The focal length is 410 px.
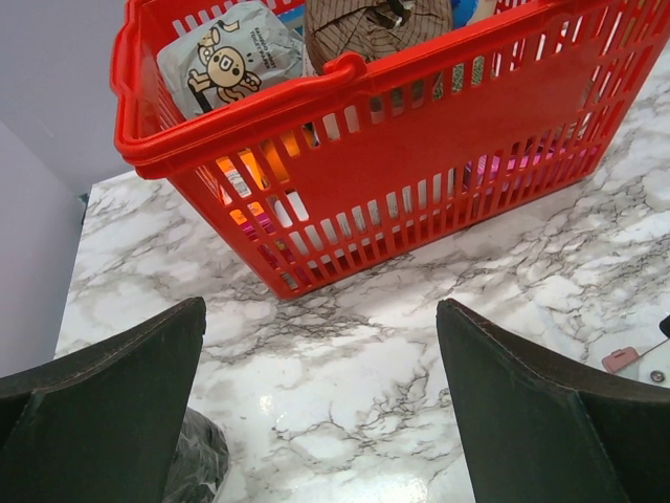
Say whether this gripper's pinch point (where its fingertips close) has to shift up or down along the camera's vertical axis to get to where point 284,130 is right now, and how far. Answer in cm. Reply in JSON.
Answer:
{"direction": "up", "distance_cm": 9.9}

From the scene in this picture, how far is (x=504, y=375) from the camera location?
90mm

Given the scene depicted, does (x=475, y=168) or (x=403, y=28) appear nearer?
(x=403, y=28)

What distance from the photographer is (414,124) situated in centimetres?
30.6

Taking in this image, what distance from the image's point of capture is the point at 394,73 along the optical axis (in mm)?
255

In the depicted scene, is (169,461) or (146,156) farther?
(146,156)

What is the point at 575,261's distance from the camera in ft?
1.322

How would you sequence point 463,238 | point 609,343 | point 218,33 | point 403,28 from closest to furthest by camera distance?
point 403,28 < point 609,343 < point 218,33 < point 463,238

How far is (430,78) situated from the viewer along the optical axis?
0.901 feet

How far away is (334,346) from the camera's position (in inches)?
15.94

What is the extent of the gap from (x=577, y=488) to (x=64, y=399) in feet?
0.296

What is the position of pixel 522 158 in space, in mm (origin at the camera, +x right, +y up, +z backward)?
(177, 93, -390)

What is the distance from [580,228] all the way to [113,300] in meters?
0.546

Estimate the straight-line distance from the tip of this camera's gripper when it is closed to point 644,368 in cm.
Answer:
16.0

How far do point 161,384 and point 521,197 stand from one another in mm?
423

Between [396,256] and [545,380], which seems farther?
[396,256]

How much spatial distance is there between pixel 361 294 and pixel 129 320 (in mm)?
279

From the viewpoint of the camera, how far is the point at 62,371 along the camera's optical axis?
8.3 centimetres

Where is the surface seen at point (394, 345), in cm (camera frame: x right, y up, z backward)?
(5.4, -8.5, -39.2)

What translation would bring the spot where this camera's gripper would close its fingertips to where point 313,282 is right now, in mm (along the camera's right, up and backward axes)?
(-19, -8, -279)

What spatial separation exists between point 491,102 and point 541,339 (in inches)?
8.23

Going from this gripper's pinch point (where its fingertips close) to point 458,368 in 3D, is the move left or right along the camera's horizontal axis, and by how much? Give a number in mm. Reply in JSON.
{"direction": "right", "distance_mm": 43}

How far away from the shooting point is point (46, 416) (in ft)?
0.227

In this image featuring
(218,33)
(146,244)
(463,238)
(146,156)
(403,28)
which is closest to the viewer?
(146,156)

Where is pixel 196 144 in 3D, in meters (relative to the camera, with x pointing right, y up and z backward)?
(-0.086, 0.068, -0.247)

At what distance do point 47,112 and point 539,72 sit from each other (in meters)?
0.641

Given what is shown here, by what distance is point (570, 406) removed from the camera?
2.55 inches
